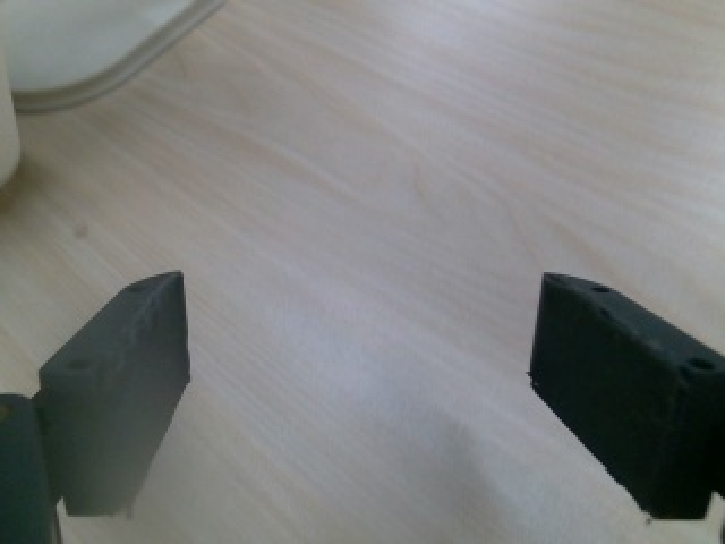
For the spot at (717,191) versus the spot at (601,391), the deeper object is the spot at (717,191).
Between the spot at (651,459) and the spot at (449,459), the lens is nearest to the spot at (651,459).
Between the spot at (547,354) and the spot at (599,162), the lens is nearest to the spot at (547,354).
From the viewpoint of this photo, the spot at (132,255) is 17.5 cm away.
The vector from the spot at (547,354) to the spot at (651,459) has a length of 2.7 cm.
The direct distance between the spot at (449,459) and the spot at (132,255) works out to 12.9 cm.
